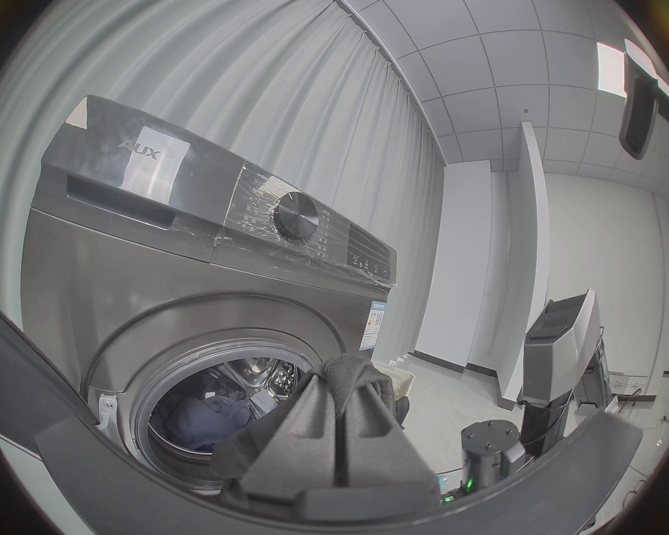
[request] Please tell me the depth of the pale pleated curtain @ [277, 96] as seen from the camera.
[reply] around 68 centimeters
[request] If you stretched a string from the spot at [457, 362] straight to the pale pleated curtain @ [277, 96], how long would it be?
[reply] around 298 centimeters
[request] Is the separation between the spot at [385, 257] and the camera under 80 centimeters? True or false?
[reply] true
